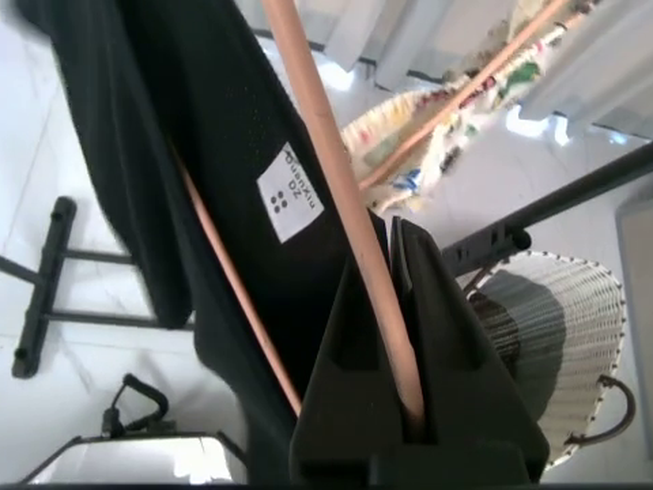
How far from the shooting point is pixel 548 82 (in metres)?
1.295

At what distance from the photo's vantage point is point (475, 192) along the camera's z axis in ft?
4.418

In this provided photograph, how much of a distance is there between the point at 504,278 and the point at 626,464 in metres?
0.780

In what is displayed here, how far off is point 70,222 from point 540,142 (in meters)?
1.407

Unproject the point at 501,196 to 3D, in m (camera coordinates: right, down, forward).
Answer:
(0.552, -0.152, 1.358)

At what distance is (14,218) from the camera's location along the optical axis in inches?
42.31

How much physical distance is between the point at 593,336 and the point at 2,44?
1567 mm

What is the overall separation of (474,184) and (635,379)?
0.779m

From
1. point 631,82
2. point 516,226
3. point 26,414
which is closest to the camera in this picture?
point 516,226

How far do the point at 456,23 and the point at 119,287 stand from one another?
3.647ft

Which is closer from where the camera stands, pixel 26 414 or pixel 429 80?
pixel 26 414

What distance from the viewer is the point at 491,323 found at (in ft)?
3.659

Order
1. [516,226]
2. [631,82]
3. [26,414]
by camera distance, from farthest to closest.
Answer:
[631,82], [26,414], [516,226]

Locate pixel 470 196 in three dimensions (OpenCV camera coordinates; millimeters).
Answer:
(444, -149, 1339)

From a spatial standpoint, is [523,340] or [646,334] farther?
[646,334]

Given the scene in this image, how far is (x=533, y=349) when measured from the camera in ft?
3.302

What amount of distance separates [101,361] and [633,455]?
4.828 ft

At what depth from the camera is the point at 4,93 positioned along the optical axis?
3.738ft

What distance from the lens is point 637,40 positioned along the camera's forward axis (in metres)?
1.106

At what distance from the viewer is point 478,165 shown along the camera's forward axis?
1.371 metres

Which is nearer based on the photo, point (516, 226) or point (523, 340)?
point (516, 226)

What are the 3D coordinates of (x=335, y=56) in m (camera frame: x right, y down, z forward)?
(0.028, -0.561, 1.311)

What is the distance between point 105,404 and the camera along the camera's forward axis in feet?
3.327
